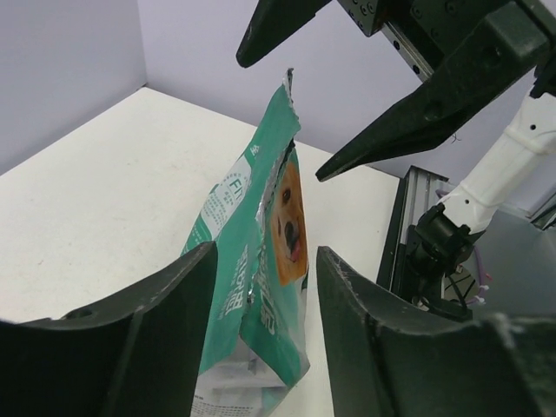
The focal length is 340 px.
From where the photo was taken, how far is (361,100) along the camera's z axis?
0.76m

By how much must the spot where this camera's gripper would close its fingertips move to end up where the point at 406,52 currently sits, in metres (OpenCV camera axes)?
(0.084, -0.114, 0.056)

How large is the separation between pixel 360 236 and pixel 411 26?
19.32 inches

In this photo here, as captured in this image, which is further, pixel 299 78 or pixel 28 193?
pixel 299 78

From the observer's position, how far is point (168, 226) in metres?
0.60

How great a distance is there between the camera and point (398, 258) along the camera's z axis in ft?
2.04

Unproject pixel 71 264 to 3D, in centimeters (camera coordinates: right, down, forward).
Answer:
(-31.8, 8.1, 52.6)

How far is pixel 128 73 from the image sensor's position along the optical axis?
0.86m

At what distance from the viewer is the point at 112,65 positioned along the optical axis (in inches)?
31.70

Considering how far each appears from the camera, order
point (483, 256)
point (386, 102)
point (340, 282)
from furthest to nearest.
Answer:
point (386, 102), point (483, 256), point (340, 282)

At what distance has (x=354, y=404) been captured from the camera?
0.08 meters

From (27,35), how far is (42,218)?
0.32 metres

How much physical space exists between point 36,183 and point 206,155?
32.4 cm

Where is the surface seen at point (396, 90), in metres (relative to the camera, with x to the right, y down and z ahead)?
(0.257, -0.259, 0.724)

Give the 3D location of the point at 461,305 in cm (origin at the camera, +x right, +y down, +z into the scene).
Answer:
(31.4, 15.7, 57.3)

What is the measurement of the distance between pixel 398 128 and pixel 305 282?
0.22m

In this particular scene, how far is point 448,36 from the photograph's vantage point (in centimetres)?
15.6

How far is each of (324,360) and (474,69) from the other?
0.44 m

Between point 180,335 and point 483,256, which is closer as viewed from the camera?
point 180,335

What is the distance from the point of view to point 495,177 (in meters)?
0.45

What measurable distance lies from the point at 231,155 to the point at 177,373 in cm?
68.9

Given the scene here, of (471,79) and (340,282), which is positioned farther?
(471,79)

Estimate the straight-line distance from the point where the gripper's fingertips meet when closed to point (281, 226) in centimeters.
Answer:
14.1

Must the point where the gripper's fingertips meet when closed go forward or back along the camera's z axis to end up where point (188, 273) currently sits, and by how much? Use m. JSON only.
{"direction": "back", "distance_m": 0.040}

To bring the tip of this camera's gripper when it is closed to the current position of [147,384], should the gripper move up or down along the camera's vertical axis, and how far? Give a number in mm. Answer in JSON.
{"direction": "down", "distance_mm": 22}

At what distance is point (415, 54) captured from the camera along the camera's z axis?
20.0cm

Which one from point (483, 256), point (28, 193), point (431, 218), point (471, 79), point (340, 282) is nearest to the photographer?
point (340, 282)
